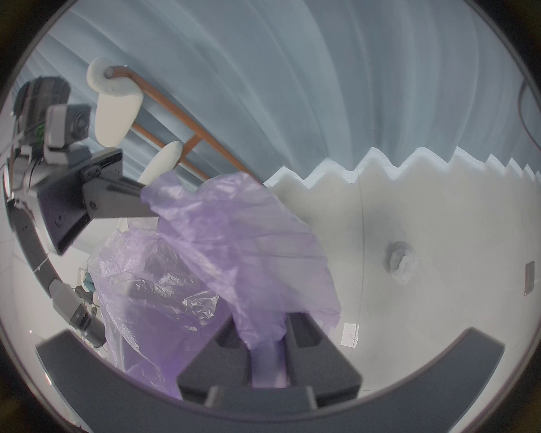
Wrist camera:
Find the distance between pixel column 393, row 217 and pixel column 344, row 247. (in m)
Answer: approx 0.181 m
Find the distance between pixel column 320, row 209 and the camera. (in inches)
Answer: 20.1 in, roughly.
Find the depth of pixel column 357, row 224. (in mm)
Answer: Maybe 423 mm.
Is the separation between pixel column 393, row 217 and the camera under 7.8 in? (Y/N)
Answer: N.
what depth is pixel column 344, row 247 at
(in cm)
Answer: Looks like 41.6 cm.
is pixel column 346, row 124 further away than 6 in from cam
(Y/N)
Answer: Y.
